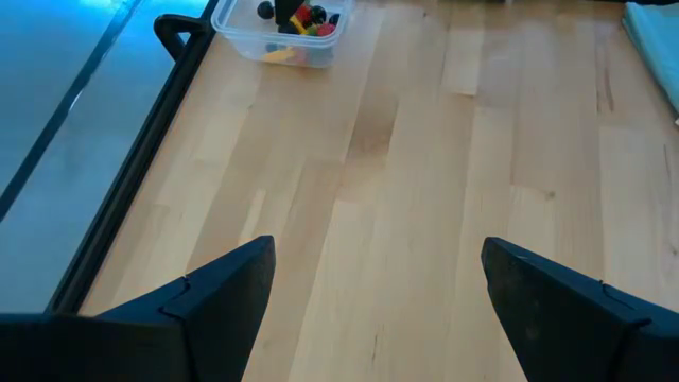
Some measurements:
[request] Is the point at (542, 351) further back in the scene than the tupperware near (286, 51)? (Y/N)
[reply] N.
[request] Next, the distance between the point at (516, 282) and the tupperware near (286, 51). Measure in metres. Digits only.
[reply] 0.427
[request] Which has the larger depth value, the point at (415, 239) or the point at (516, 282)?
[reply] point at (415, 239)
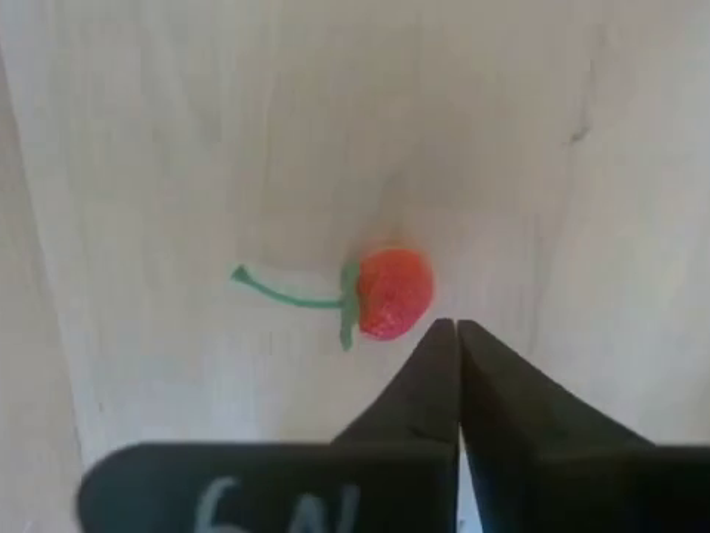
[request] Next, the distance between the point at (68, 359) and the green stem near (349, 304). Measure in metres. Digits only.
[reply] 0.084
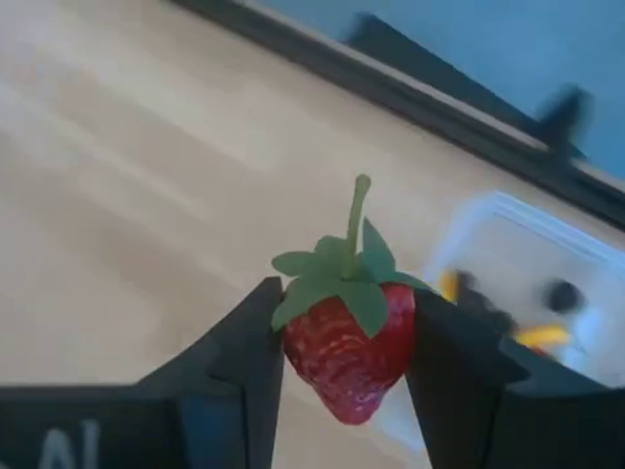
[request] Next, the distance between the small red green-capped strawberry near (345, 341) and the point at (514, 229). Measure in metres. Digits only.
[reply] 0.297
